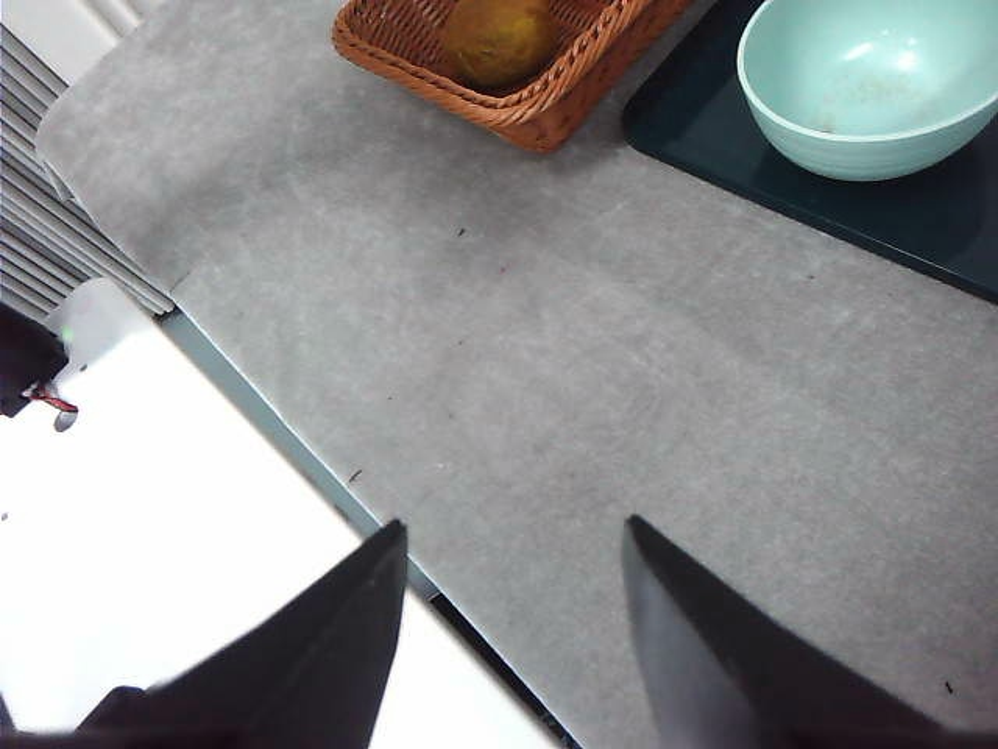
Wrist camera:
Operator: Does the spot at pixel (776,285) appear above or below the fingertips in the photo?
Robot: In the photo, the spot at pixel (776,285) is above the fingertips.
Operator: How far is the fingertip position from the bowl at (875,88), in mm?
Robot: It measures 353 mm.
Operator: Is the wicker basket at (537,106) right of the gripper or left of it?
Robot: Right, judging by the image.
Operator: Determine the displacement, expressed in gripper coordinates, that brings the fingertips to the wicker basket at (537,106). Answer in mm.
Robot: It's 13 mm to the right, 68 mm up and 289 mm forward.
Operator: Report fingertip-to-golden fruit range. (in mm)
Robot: Estimated at 380 mm.
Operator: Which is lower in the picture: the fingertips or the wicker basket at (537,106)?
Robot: The fingertips are lower in the picture.
